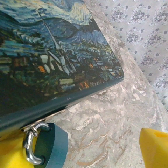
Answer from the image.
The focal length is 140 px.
What lateral offset do the fingertips have to make up to be aligned with the silver shackle near <29, 145> in cm? A rough figure will do.
3cm left
What is the current distance between the fingertips and the padlock near <48, 147> in cm? A rough figure will do.
3cm
What's the distance from my viewpoint to the silver shackle near <29, 145> in cm? A rough figure will do.
7cm
